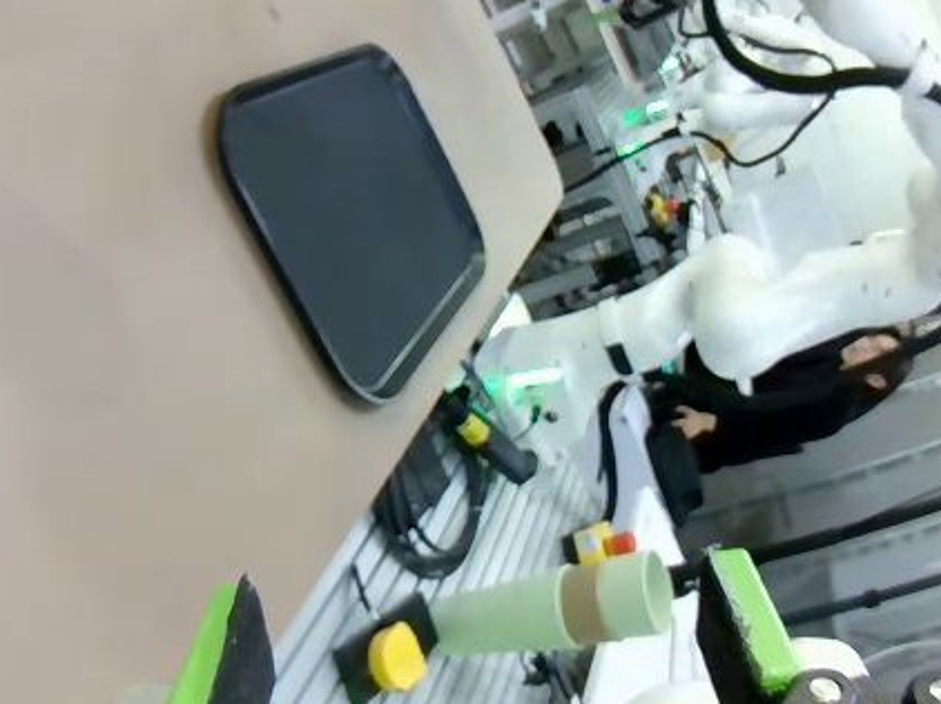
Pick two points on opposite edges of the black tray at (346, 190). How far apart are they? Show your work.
Physical span ≈ 26.1 cm
Edge pixels: (288, 72), (427, 351)
Span in the image = √((427 - 288)² + (351 - 72)²) = 312 px
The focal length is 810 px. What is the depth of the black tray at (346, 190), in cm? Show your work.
Depth = focal length · physical span / span in the image = 810 · 26.1 / 312 = 67.8 cm
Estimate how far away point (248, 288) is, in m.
0.530
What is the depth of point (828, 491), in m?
3.858
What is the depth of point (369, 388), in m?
0.610
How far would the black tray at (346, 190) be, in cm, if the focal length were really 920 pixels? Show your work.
Depth = focal length · physical span / span in the image = 920 · 26.1 / 312 = 77.0 cm
